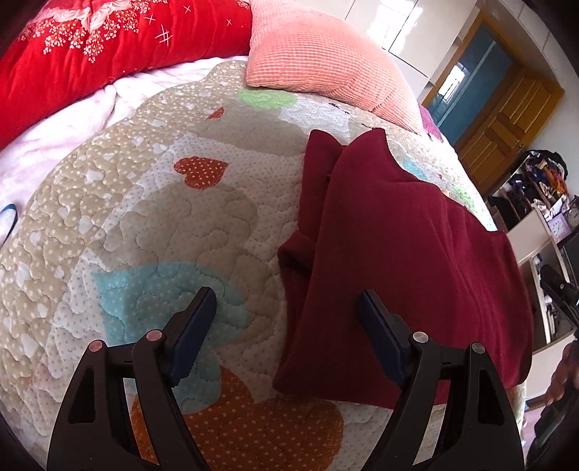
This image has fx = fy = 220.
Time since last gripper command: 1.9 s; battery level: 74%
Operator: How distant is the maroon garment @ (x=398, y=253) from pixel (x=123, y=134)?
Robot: approx. 26.2 cm
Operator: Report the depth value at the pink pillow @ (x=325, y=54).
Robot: approx. 25.8 cm
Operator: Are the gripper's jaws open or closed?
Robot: The gripper's jaws are open.
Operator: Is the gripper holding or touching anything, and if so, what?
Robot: Nothing that can be seen
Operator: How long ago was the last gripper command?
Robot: 1.9 s
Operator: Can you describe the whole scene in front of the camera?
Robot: A piece of maroon cloth lies folded on a bed with a patterned cover in beige, teal and rust colours. A pink pillow and a bright red patterned item sit further back on the bed. Behind them are a wooden-framed door and a cluttered area on the right.
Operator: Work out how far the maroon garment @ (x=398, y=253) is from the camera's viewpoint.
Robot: approx. 13.9 cm
